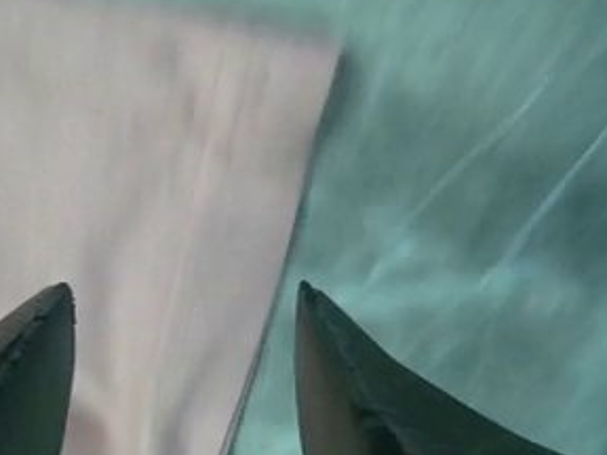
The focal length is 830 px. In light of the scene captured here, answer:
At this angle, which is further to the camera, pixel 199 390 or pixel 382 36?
pixel 199 390

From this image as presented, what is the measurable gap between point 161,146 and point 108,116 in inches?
0.57

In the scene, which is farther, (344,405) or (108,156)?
(108,156)

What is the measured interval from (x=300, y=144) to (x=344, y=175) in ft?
0.043

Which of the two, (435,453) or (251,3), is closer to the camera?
(435,453)

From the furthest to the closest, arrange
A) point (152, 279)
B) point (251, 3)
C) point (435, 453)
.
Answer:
point (152, 279)
point (251, 3)
point (435, 453)

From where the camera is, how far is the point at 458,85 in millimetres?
191

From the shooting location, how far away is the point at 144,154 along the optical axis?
19.7 centimetres

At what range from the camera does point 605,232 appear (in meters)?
0.204

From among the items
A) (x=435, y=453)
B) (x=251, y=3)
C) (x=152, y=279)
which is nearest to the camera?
(x=435, y=453)

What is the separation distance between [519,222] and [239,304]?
0.071m

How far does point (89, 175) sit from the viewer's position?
0.654 feet

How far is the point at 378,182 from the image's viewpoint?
200 mm

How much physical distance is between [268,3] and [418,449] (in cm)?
12.9

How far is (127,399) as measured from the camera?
0.222 meters

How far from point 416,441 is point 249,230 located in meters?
0.126

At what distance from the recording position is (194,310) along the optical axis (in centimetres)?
21.2

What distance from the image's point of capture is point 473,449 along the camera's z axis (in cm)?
8.0

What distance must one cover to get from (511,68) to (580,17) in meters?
0.018

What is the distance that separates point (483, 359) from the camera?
21.7 centimetres

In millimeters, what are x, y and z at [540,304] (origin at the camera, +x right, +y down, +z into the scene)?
(57, 19, 211)

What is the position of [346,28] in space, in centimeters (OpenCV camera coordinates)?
(0.9, -4.5, 18.6)

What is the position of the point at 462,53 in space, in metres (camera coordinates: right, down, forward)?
(0.035, -0.039, 0.188)
